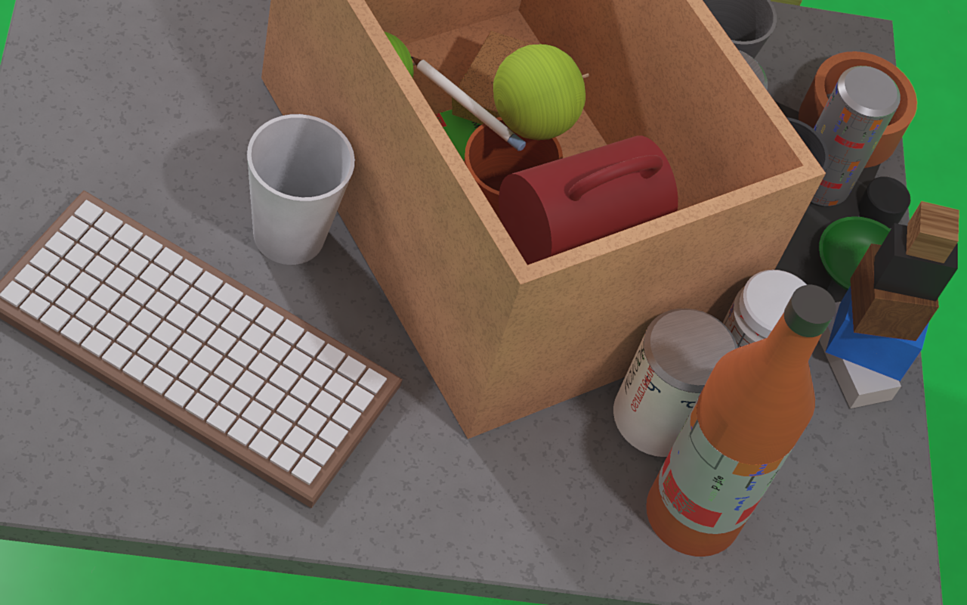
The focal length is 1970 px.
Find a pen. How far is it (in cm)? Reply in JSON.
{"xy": [469, 103], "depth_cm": 153.6}
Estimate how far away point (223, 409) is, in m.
1.486
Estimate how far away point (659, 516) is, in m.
1.496
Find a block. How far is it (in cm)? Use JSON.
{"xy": [910, 268], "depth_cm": 148.8}
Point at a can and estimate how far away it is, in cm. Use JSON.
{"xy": [853, 128], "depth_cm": 161.8}
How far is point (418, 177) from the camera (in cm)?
144.3
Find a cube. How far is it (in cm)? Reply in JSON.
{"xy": [932, 232], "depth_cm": 145.6}
